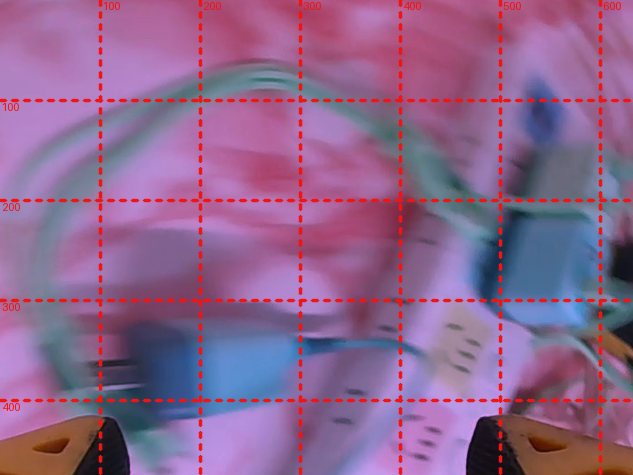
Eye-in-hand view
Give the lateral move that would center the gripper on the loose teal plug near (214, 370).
0.6 inches to the left
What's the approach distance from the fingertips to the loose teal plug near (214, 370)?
2.4 inches
